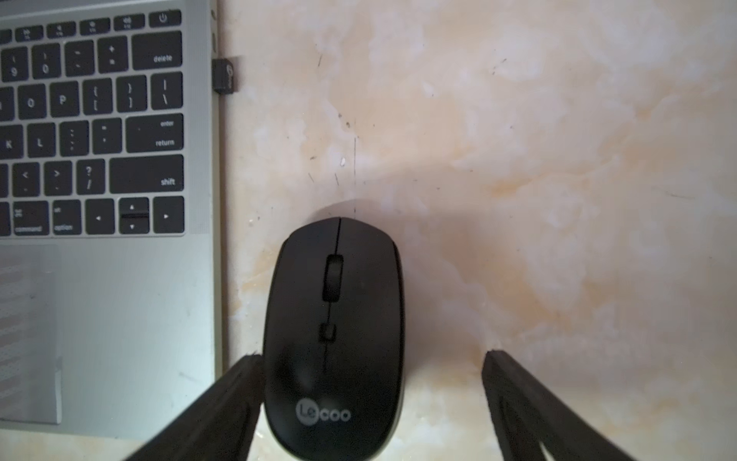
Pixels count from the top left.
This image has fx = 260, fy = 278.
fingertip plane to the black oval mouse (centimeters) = 0.8
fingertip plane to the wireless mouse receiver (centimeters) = 8.3
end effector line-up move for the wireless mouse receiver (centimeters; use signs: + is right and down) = -7.5, -9.3
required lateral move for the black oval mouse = left
